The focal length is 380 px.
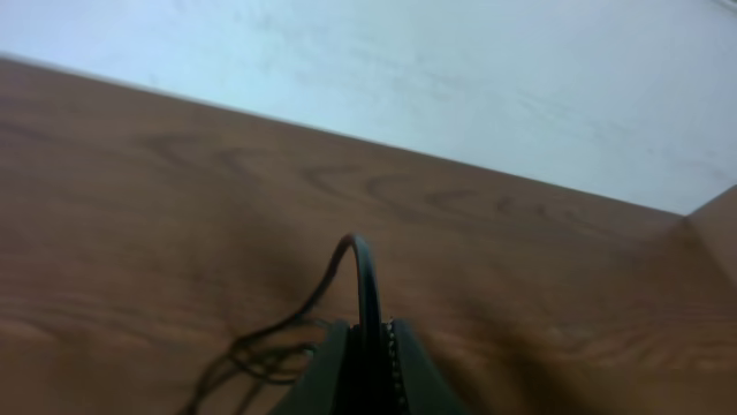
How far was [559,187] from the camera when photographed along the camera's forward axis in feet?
2.47

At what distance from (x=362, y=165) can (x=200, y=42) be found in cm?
27.4

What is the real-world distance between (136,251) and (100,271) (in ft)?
0.12

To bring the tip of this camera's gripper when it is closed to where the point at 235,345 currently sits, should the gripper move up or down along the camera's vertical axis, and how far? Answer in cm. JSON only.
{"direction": "down", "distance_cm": 9.9}

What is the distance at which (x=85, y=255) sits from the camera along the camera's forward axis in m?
0.36

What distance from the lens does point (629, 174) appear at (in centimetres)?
74.4

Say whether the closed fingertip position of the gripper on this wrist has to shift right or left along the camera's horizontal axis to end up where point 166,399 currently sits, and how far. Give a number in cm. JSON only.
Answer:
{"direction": "left", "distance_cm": 17.4}

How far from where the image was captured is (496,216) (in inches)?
24.66

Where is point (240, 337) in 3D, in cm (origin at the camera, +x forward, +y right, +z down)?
(36.8, -12.9, 12.7)

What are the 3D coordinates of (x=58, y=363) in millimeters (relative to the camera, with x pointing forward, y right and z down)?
(305, -258, 128)

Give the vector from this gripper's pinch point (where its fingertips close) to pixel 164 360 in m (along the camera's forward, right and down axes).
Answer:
(0.237, -0.185, 0.103)

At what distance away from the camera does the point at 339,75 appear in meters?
0.53

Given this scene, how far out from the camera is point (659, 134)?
2.188ft

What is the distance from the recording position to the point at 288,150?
0.55 metres

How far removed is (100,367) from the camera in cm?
31.3

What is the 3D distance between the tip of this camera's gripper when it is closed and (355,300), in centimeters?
35.1

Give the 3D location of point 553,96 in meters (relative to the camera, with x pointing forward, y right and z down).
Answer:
(0.586, 0.287, -0.176)

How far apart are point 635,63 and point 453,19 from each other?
298mm

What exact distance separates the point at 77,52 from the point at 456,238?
569 mm

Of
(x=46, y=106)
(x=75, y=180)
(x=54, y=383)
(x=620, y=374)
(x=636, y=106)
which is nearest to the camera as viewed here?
(x=54, y=383)

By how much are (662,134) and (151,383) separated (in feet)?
2.77

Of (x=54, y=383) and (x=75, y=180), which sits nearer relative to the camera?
(x=54, y=383)

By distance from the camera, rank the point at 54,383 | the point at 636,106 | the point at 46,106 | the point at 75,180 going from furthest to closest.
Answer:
1. the point at 636,106
2. the point at 46,106
3. the point at 75,180
4. the point at 54,383

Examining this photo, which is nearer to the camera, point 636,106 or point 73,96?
point 73,96

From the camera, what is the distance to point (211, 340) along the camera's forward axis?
1.169ft

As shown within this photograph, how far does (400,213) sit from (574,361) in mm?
306

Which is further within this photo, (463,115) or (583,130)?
(583,130)
